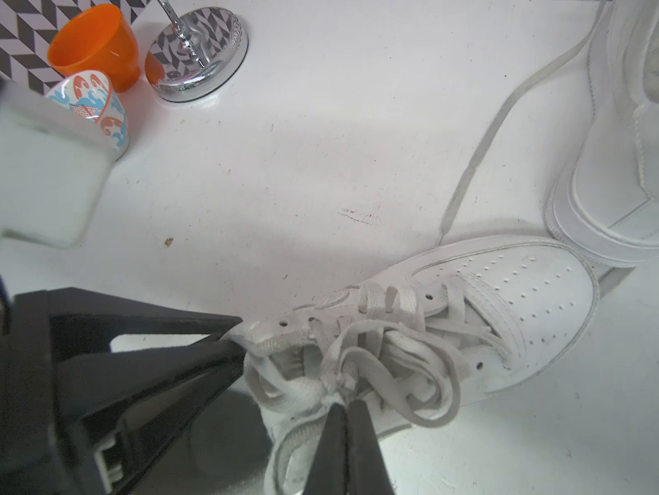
Depth check: is the laced shoe at (x=513, y=325) in front of the surface at (x=342, y=188) from the camera's point of view? Answer: yep
In the actual world, the surface at (x=422, y=182) is how far from the laced shoe at (x=513, y=325)? I need it in cm. Answer: 14.1 cm
Give me the depth of the surface at (x=38, y=194). I need it in cm. Answer: 6.2 cm
In terms of depth, which comes first from the camera: the surface at (x=161, y=210) or the surface at (x=593, y=286)? Answer: the surface at (x=593, y=286)
am i right that the surface at (x=274, y=123) is further from camera than the surface at (x=422, y=182) Answer: yep
How far back from the lens is the surface at (x=181, y=94)? I need it in cm. Answer: 36.4 cm
